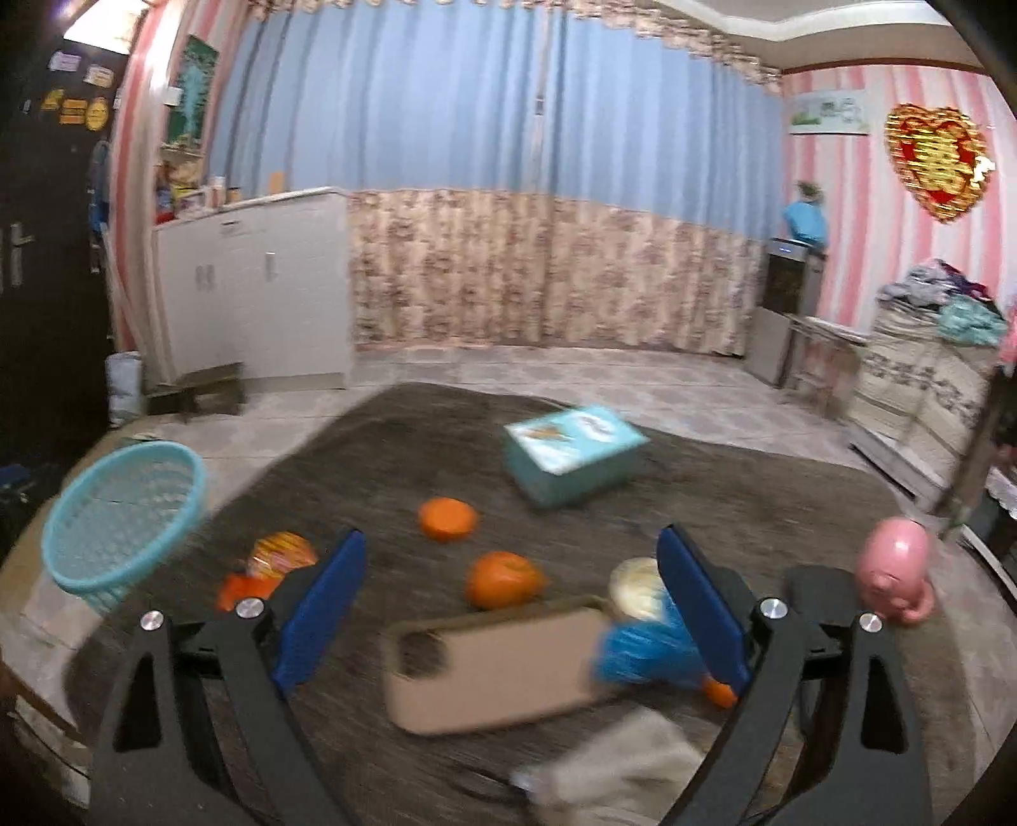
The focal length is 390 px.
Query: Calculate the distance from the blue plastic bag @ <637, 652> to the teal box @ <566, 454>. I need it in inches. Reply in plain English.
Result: The straight-line distance between the blue plastic bag @ <637, 652> and the teal box @ <566, 454> is 7.2 in.
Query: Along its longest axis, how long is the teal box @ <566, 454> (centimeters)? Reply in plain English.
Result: The object referred to as the teal box @ <566, 454> is roughly 13.1 cm long.
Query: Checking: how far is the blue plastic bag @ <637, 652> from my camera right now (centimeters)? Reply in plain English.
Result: The blue plastic bag @ <637, 652> is at a depth of 18.0 cm.
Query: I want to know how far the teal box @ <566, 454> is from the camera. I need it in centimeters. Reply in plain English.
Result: The teal box @ <566, 454> lies at roughly 33.2 cm from the camera.
